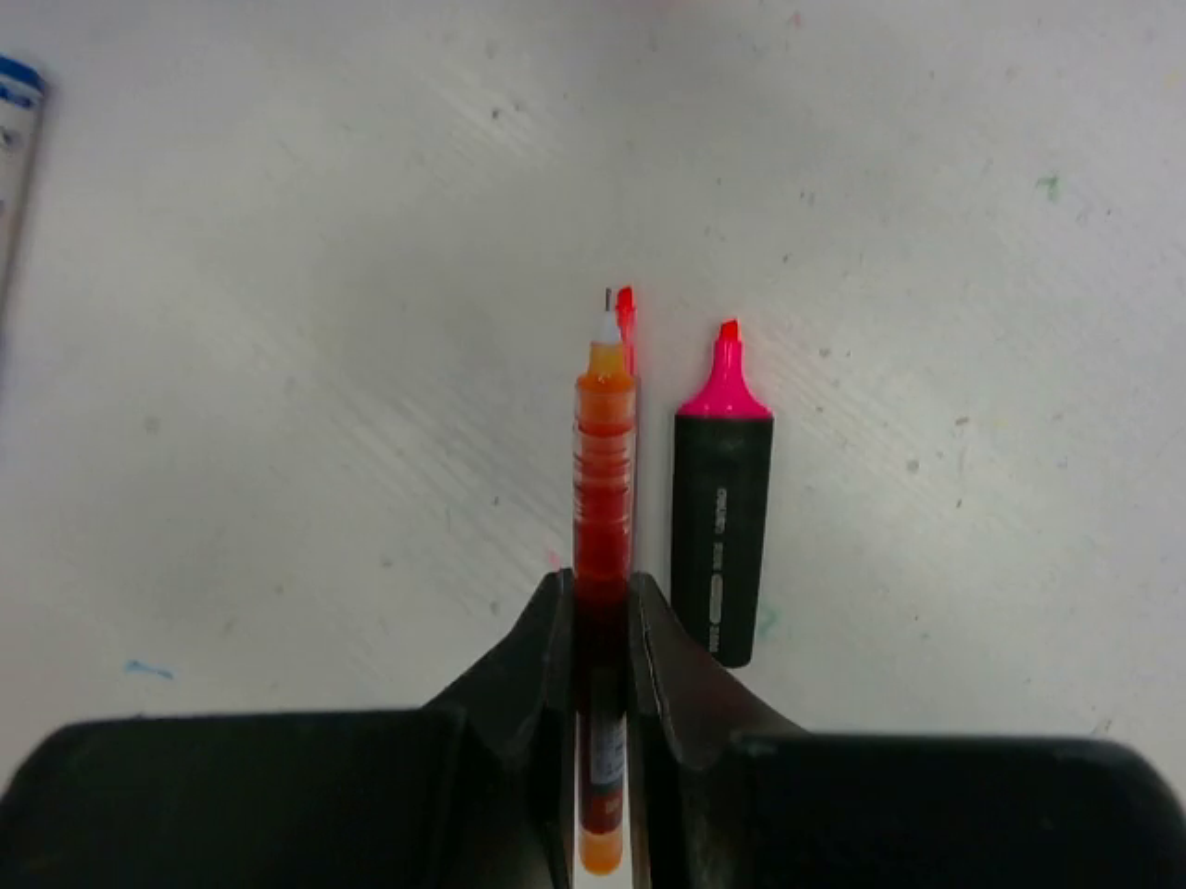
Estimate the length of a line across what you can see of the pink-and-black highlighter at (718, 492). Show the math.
Actual size ≈ 2.6 cm
Edge pixels: (673, 489), (766, 497)
Size in pixels = √((766 - 673)² + (497 - 489)²) = 93 px
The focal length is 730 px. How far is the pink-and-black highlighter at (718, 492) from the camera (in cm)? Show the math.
Depth = focal length · actual size / size in pixels = 730 · 2.6 / 93 = 20.4 cm
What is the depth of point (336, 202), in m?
0.22
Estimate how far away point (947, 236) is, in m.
0.21
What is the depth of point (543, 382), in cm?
21.7
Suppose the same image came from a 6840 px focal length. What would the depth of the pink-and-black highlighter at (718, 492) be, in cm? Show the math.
Depth = focal length · actual size / size in pixels = 6840 · 2.6 / 93 = 191.2 cm
